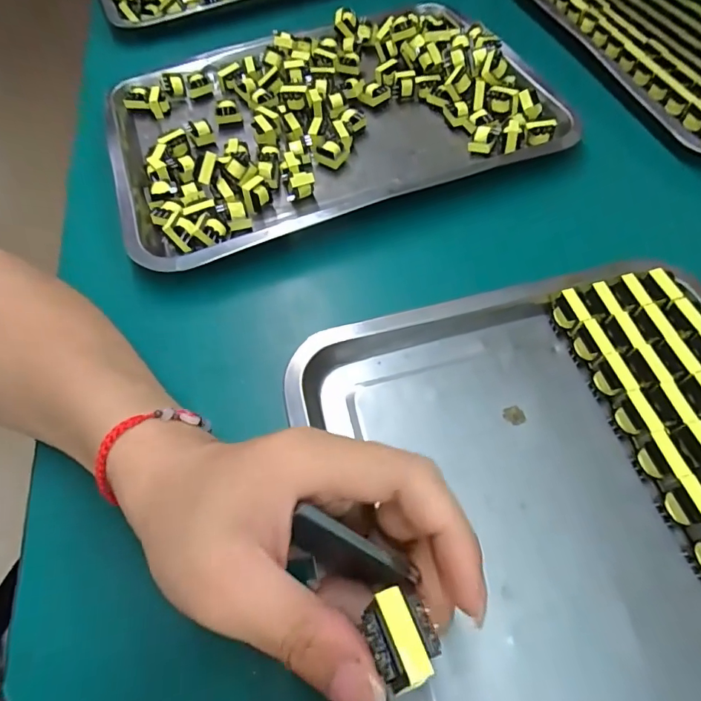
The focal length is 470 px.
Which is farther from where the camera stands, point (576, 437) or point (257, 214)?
point (257, 214)

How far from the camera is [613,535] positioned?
24.9cm

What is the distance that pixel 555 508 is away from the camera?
0.843ft

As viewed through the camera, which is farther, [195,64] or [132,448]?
[195,64]

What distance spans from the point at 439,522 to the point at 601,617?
146 millimetres

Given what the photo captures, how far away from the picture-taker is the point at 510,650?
0.740 feet

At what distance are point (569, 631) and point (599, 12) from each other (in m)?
0.555

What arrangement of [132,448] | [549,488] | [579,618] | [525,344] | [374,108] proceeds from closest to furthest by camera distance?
[132,448] → [579,618] → [549,488] → [525,344] → [374,108]

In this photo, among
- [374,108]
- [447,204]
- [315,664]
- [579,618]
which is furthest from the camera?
[374,108]

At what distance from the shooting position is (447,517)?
0.149m

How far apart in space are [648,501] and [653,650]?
69mm

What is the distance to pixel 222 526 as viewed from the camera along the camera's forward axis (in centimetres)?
16.4

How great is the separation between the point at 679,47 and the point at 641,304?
32.7 centimetres

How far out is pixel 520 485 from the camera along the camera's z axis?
264 millimetres

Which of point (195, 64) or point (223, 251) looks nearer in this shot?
point (223, 251)

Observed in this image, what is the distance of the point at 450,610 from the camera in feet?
0.533

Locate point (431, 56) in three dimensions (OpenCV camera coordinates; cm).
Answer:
(7.5, -27.5, 42.1)

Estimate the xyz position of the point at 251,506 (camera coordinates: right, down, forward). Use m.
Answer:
(-0.034, 0.053, 0.163)

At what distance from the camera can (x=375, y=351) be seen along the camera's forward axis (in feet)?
0.988

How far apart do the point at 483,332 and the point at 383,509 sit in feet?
0.559

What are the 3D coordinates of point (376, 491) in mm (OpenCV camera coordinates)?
(9, 46, 158)

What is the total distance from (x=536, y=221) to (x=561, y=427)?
20.4 centimetres

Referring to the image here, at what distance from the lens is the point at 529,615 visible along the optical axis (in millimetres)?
233
